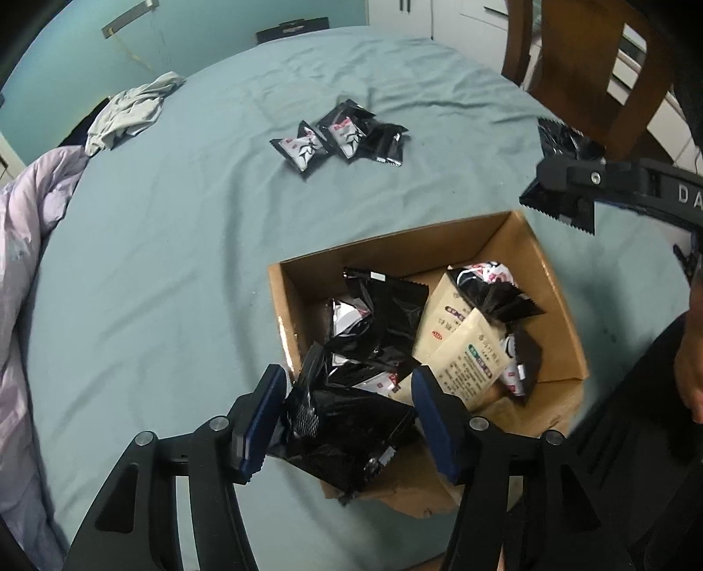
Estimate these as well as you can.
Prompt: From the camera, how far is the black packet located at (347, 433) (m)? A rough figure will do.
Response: 0.10 meters

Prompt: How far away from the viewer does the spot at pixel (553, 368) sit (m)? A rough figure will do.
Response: 0.15 meters

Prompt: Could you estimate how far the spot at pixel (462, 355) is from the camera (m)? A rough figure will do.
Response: 0.15 meters

